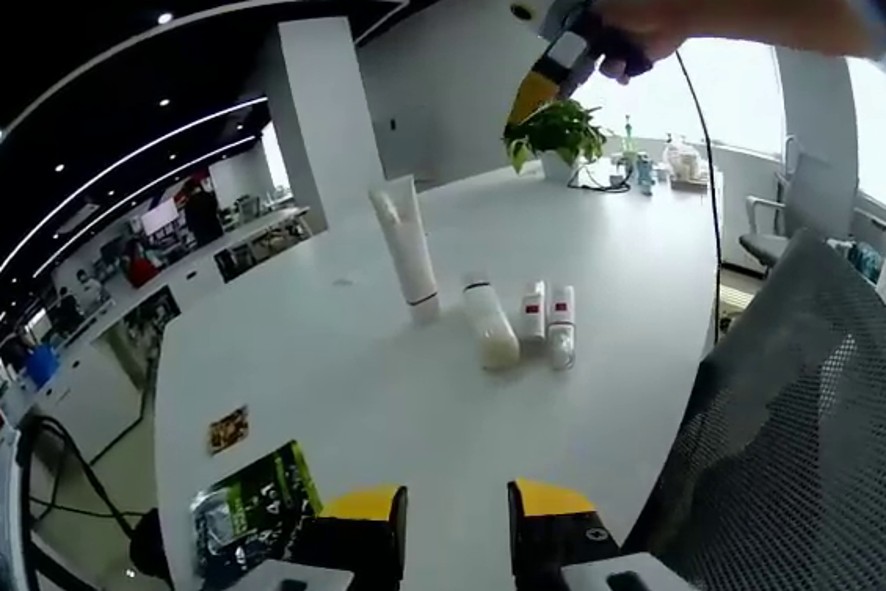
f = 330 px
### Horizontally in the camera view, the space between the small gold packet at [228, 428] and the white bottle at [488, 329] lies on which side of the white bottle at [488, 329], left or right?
left

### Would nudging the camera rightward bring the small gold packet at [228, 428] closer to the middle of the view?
no

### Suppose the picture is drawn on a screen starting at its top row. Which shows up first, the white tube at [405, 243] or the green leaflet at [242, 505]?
the white tube

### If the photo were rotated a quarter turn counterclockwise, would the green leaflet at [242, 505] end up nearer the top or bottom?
bottom

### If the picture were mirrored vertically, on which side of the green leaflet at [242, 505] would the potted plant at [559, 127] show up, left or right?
right

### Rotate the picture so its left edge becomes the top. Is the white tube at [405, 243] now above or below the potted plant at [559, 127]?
above

